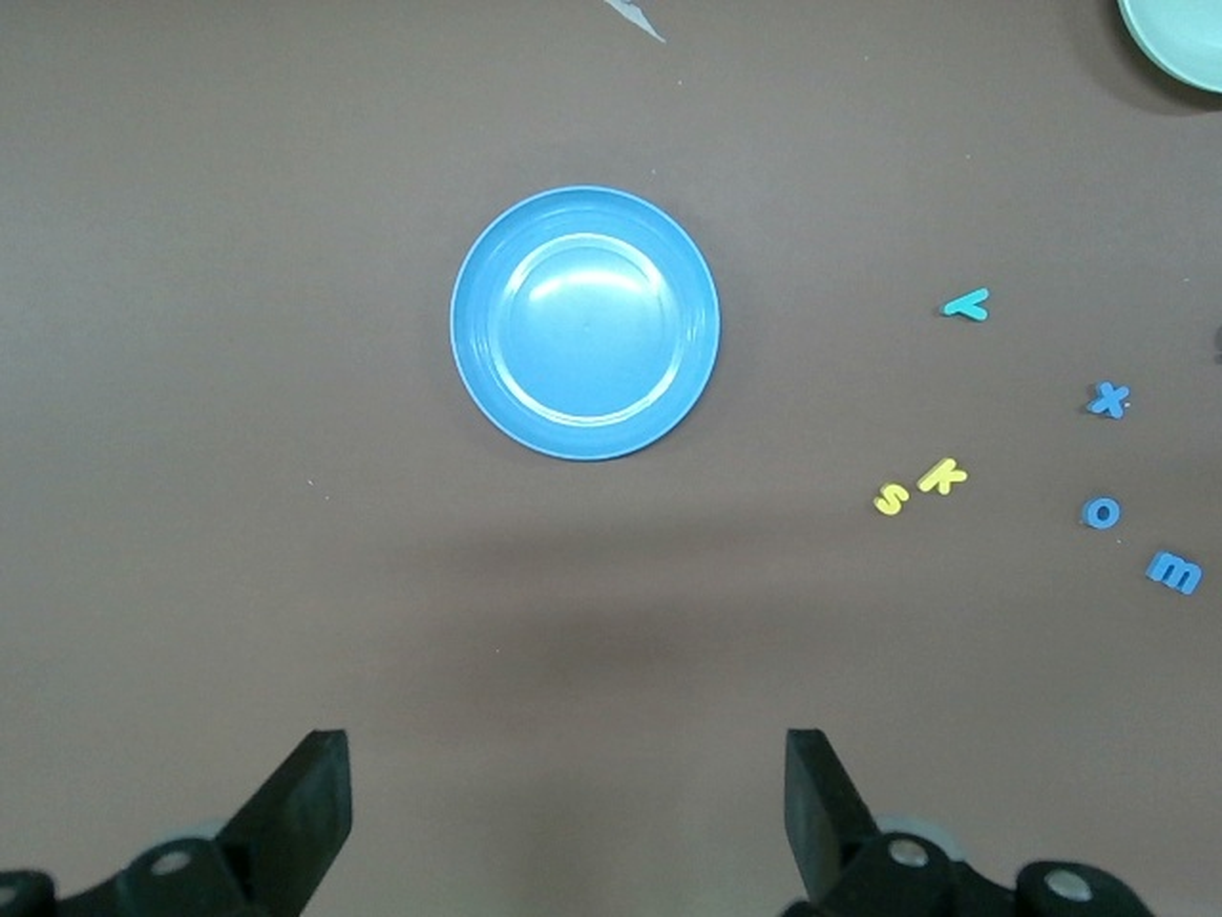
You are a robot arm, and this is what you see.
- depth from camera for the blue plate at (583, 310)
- 0.559 m
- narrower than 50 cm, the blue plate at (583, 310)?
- Yes
